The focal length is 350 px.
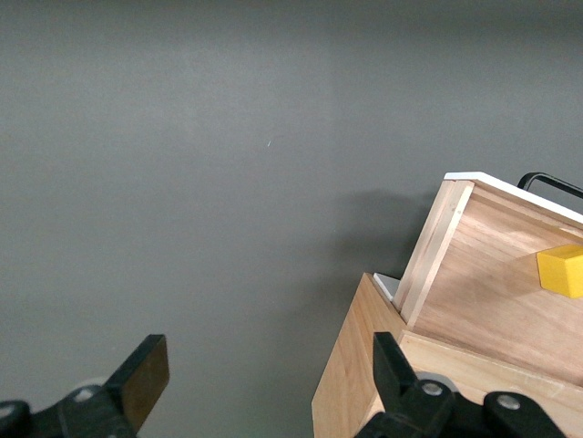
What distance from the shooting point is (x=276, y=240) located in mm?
568

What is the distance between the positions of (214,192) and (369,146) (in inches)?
9.84

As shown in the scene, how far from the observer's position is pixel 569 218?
1.225 ft

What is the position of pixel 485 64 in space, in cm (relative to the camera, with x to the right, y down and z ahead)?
(28.3, -23.5, 52.0)

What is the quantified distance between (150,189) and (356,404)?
0.42 metres

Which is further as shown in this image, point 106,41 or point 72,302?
point 72,302

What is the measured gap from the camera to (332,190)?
554 mm

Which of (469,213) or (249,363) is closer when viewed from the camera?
(469,213)

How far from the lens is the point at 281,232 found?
1.857 ft

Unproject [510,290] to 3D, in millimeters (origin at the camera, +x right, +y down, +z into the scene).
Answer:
(286, 90, 464)

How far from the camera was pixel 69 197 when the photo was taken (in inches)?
21.77

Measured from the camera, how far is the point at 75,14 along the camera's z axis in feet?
1.66

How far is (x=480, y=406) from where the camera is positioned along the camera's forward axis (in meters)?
0.10

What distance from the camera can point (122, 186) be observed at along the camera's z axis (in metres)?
0.55

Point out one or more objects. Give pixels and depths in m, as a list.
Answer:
- drawer [483, 291]: 0.464 m
- block [559, 271]: 0.426 m

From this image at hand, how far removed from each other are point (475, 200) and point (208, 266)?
0.41 m

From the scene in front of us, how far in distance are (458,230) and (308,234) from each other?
221 millimetres

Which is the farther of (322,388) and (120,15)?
(322,388)
